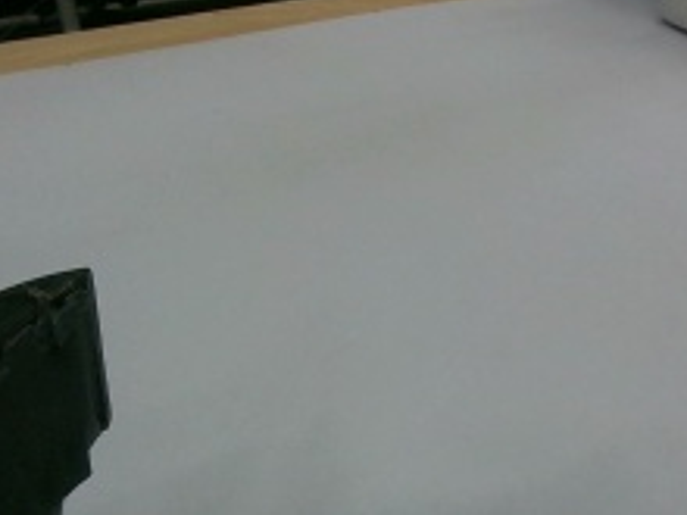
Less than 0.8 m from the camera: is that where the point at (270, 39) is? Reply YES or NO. YES.
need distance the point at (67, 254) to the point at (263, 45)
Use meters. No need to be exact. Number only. 0.21
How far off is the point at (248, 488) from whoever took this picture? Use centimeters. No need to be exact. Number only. 18
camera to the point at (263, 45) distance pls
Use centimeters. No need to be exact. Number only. 41
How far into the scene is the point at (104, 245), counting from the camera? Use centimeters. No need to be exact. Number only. 26
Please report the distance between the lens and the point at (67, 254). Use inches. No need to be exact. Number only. 10
